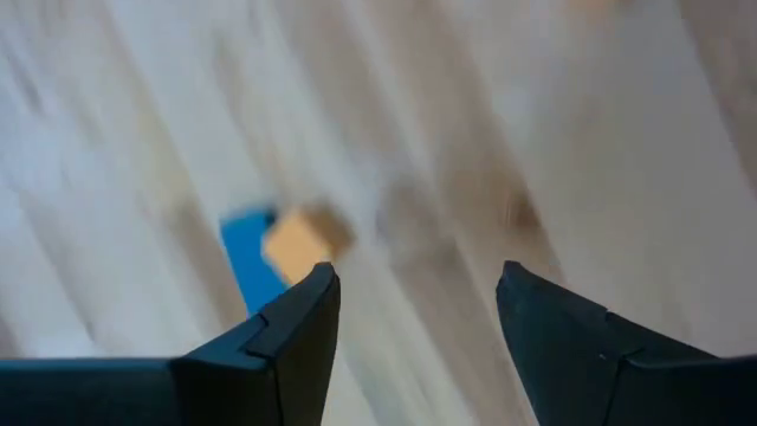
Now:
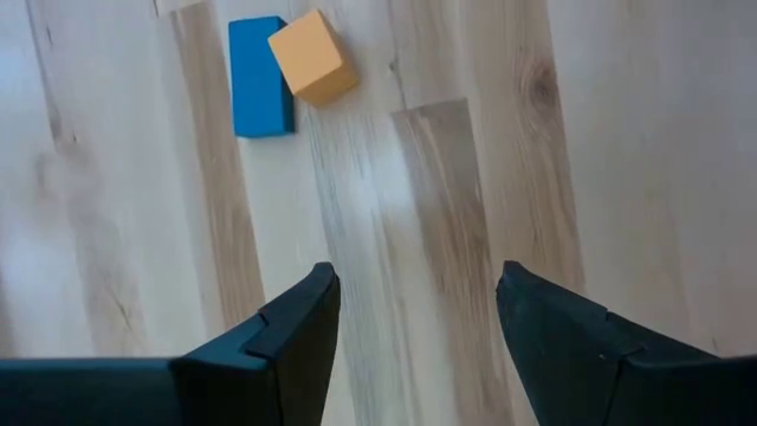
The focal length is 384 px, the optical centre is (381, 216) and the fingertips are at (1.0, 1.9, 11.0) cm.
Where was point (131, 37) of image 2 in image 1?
[135, 244]
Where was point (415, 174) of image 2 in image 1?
[420, 307]
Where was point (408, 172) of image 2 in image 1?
[413, 307]
